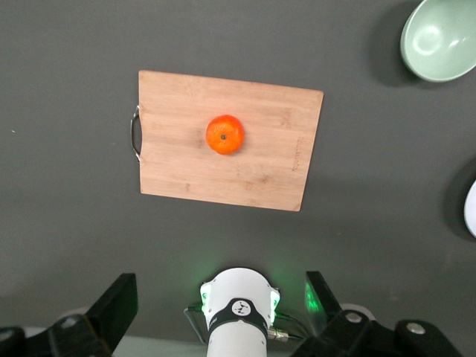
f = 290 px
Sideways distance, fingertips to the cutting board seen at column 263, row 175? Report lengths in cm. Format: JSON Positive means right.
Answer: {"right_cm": 5.6}
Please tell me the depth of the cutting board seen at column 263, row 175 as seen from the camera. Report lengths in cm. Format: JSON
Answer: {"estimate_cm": 56.9}
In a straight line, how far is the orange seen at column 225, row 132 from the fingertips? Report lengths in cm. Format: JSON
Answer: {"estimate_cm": 35.3}
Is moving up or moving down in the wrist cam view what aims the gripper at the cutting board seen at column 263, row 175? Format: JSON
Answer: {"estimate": "up"}
